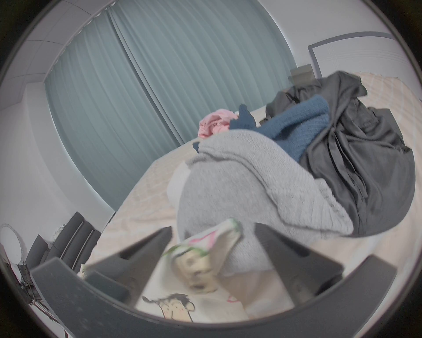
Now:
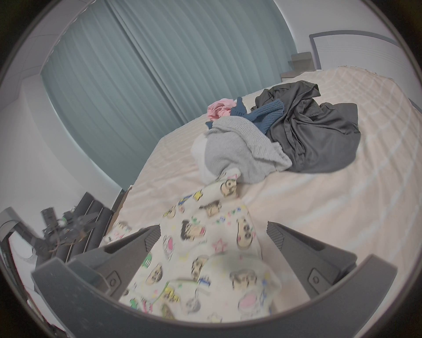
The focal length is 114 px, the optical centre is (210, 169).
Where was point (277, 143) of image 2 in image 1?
[323, 181]
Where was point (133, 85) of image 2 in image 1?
[129, 104]
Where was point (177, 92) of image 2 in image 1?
[173, 112]
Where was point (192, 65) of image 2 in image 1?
[190, 84]
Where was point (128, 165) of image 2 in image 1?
[122, 188]
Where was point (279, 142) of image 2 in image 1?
[325, 178]
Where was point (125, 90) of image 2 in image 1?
[120, 108]
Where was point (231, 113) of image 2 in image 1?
[231, 127]
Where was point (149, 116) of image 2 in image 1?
[144, 137]
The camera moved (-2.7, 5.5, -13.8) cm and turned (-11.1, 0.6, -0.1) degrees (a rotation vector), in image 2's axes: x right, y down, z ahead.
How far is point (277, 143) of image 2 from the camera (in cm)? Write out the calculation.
In image 1: (323, 181)
Lens distortion: too large to triangulate
Depth by eye ≈ 23.4 cm
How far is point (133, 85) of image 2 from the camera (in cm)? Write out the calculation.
In image 1: (129, 104)
Lens distortion: too large to triangulate
Depth by eye ≈ 91.8 cm
